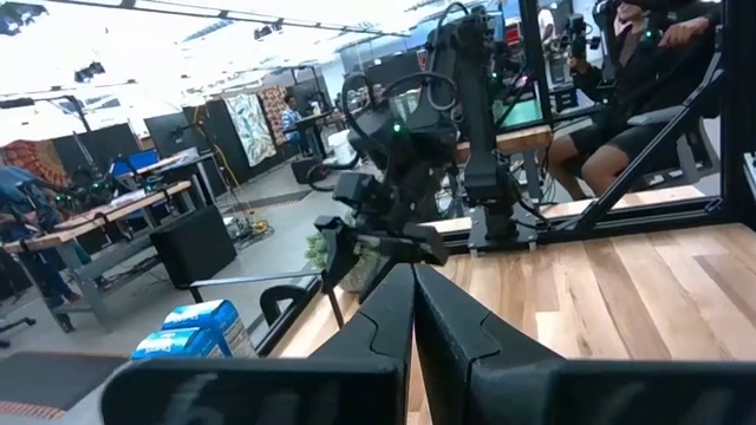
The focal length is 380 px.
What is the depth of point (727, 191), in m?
0.596
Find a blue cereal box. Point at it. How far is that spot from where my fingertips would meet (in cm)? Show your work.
Where the fingertips would meet: pixel (416, 283), depth ≈ 11.0 cm
Blue cereal box: pixel (214, 314), depth ≈ 42.2 cm
Forward = object depth - fingertip depth = 42.2 - 11.0 = 31.2 cm
Right of the fingertips ≈ -19.4 cm
Down from the fingertips ≈ 9.0 cm
Distance = √(forward² + right² + down²) = √(31.2² + (-19.4)² + 9.0²) = 37.8 cm
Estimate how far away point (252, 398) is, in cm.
3.6
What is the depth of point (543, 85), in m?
1.677
